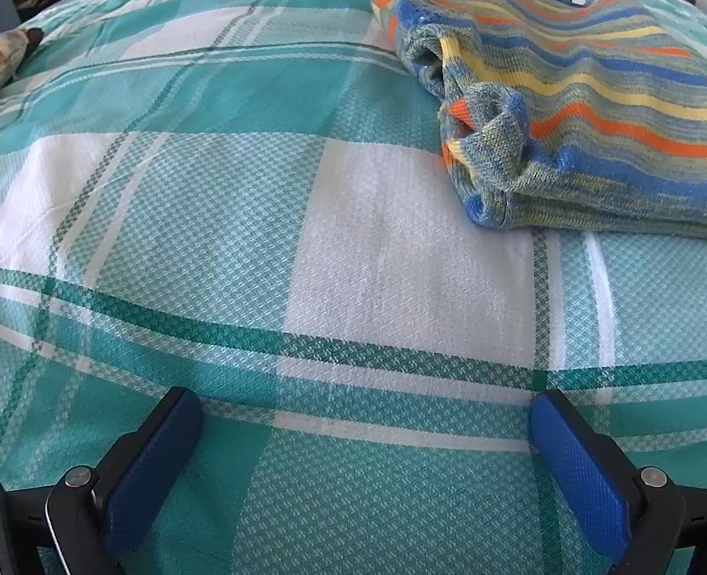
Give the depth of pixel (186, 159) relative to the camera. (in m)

0.132 m

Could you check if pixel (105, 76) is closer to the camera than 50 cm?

yes

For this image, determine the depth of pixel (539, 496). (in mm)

78 mm

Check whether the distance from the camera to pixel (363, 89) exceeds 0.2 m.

no

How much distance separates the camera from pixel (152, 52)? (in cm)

20.1 cm

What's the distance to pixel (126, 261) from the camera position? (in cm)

10.8 cm

